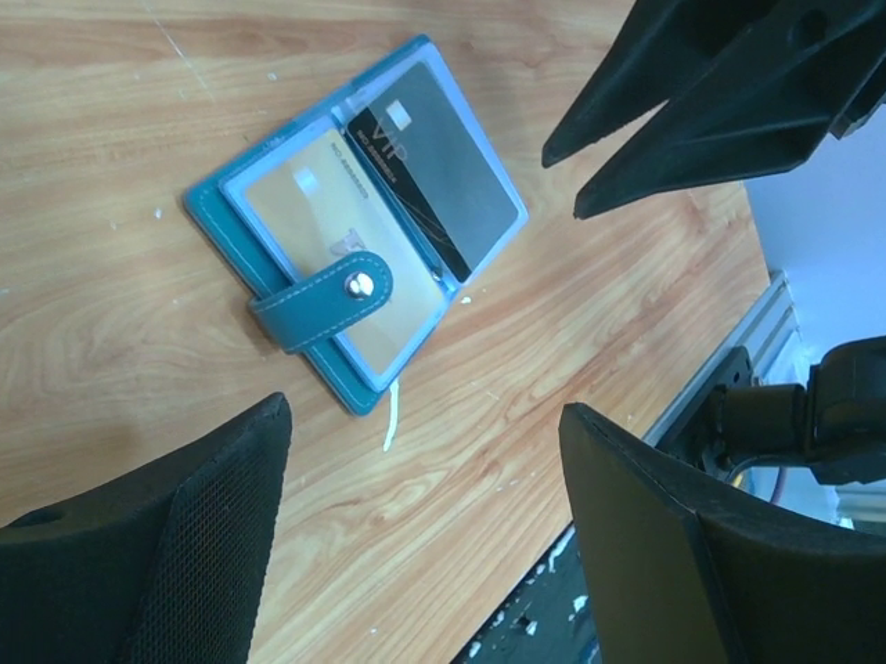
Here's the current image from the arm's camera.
Carrying the small white scrap located at (393, 417) to the holder located at (212, 208) means a horizontal move to the left in the frame.
The answer for where the holder located at (212, 208) is vertically in the image relative to the small white scrap located at (393, 417) is up.
